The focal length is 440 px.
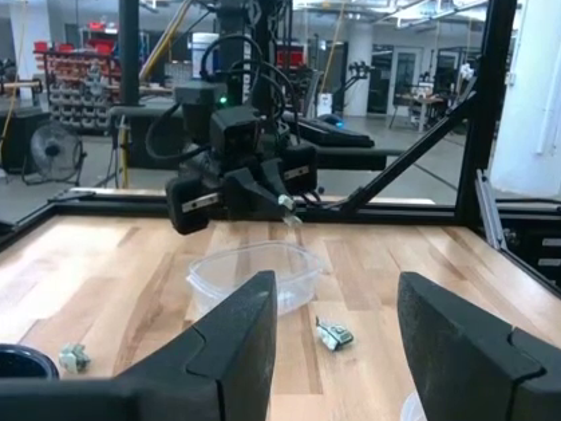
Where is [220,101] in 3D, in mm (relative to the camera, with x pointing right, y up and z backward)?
(-71, 130, -521)

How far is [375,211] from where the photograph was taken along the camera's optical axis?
0.820 m

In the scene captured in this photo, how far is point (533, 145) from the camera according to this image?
328.8 cm

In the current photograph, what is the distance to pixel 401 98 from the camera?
4496 mm

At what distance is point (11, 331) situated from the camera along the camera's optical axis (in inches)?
17.68

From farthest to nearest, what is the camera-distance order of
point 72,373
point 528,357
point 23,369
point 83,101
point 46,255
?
point 83,101 → point 46,255 → point 72,373 → point 23,369 → point 528,357

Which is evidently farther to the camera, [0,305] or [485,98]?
[485,98]

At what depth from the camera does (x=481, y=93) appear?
2.334 ft

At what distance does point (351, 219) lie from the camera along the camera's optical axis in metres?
0.809

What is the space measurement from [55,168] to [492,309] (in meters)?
3.714

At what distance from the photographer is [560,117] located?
320.5cm

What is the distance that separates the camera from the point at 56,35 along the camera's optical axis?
435.5 centimetres

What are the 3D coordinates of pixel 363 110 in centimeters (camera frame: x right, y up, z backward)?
(87.7, 104.7, -453.5)

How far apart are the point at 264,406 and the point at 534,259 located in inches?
34.35

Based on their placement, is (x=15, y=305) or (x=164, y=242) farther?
(x=164, y=242)

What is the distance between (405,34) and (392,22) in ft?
0.567

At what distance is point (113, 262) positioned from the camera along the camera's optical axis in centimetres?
61.2

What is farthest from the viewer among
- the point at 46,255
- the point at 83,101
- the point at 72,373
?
the point at 83,101

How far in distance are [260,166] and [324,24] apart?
424.7 centimetres

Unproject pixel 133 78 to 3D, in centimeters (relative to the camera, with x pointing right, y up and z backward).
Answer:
(-36.1, 32.4, -108.4)

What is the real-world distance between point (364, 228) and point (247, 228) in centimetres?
21.4
